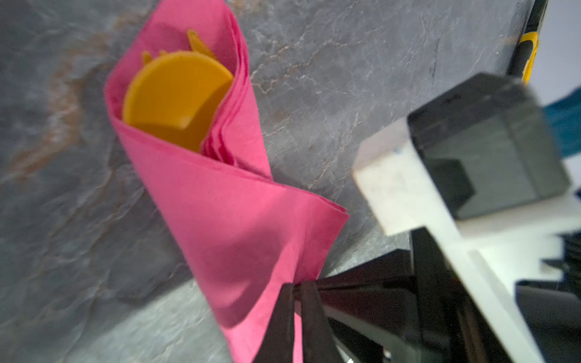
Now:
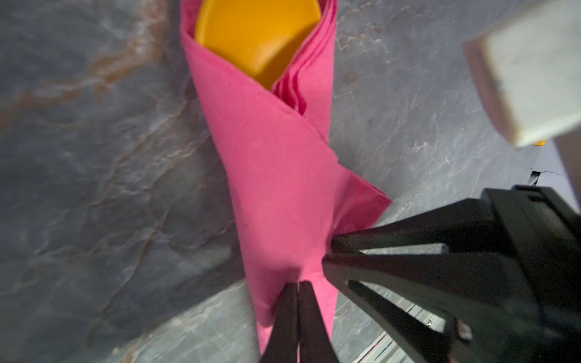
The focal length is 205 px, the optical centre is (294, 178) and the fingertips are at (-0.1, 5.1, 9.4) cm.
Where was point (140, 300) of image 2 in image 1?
[95, 352]
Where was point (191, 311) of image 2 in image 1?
[151, 353]
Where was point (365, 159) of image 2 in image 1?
[314, 181]
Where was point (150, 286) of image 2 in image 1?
[103, 338]
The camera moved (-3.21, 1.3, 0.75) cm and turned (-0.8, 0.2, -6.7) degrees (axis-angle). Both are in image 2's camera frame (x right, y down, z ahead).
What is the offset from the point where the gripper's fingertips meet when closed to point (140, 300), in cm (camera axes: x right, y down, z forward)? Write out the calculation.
Same point in image 1: (95, 352)
Lens distortion: small
Without the rotation = (95, 352) rotated by (0.8, -0.2, 6.7) degrees = (77, 324)
Disparity in x = 77 − 140 = -63 px
Pixels from centre = 77 − 294 = -217 px
Depth = (focal length × move right − pixels from centre × move ahead) ÷ disparity = (205 × (-3.21) − (-217) × 0.75) ÷ (-63) = (-658.05 − (-162.75)) ÷ (-63) = -495.3 ÷ (-63) = 7.9 cm
Right of the camera ≈ -5.9 cm
Down from the camera ≈ 4.4 cm
Offset = (right, down, depth) − fingertips = (-5.9, 4.4, 7.9) − (-0.1, 5.1, 9.4) = (-5.8, -0.7, -1.5) cm
If I closed now, would that point be between the fingertips? no
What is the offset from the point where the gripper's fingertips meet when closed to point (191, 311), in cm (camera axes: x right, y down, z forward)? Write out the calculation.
Same point in image 1: (151, 353)
Lens distortion: small
Without the rotation = (151, 353) rotated by (0.8, -0.2, 6.7) degrees = (132, 331)
Disparity in x = 132 − 191 = -59 px
Pixels from centre = 132 − 294 = -162 px
Depth = (focal length × move right − pixels from centre × move ahead) ÷ disparity = (205 × (-3.21) − (-162) × 0.75) ÷ (-59) = (-658.05 − (-121.5)) ÷ (-59) = -536.55 ÷ (-59) = 9.1 cm
Right of the camera ≈ -4.6 cm
Down from the camera ≈ 5.5 cm
Offset = (right, down, depth) − fingertips = (-4.6, 5.5, 9.1) − (-0.1, 5.1, 9.4) = (-4.5, 0.4, -0.3) cm
If I closed now, would that point be between the fingertips? maybe
